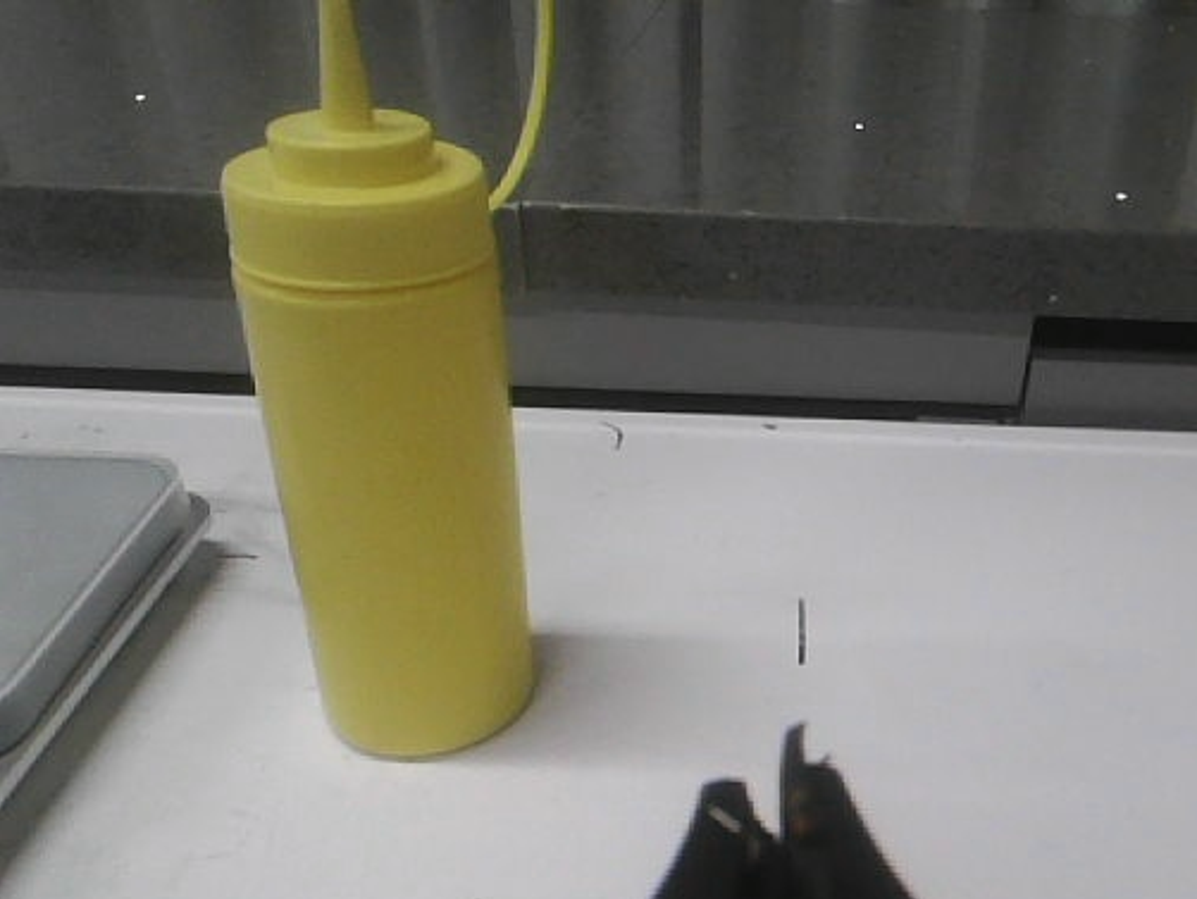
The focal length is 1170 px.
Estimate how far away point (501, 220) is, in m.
0.492
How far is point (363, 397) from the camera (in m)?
0.281
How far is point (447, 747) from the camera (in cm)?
34.3
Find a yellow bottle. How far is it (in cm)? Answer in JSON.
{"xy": [366, 273], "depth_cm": 26.7}
